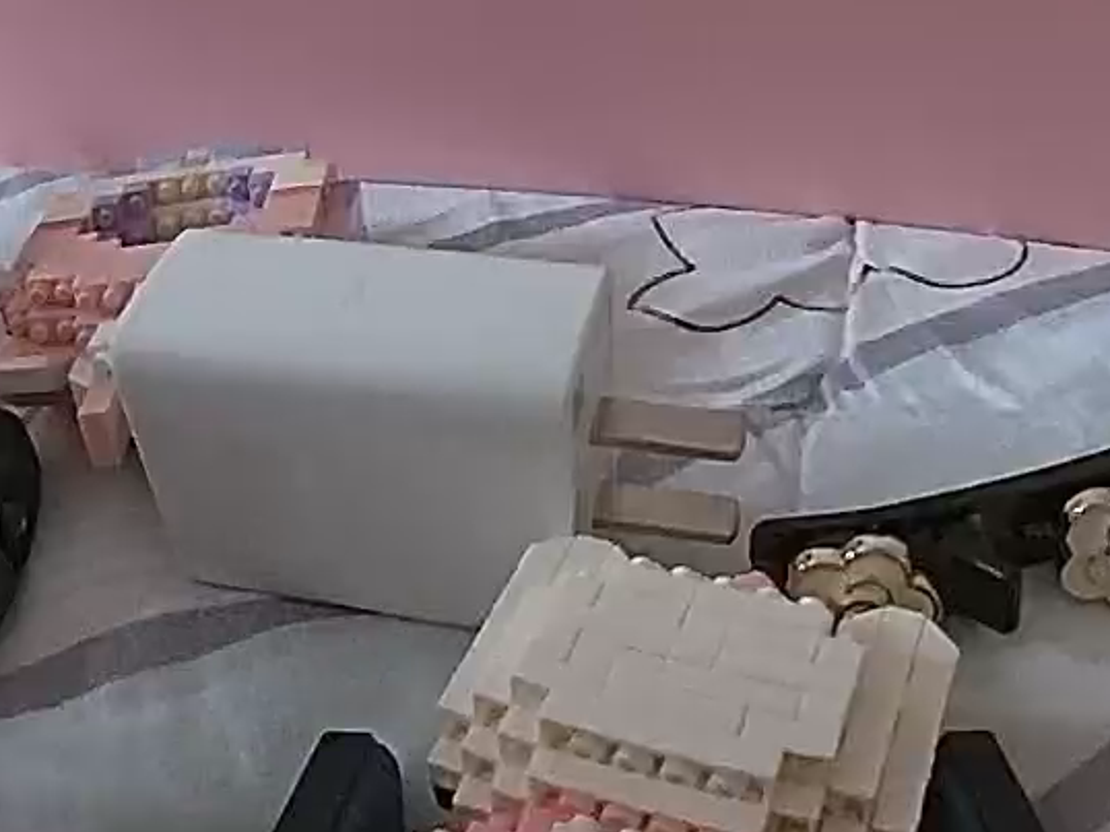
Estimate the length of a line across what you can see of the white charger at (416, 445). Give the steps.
True size ≈ 3.9 cm
Edge pixels: (400, 614), (435, 250)
Size in pixels = √((435 - 400)² + (614 - 250)²) = 366 px
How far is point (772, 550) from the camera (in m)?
0.133
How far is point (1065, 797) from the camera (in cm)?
11.3
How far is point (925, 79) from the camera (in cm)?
18.1
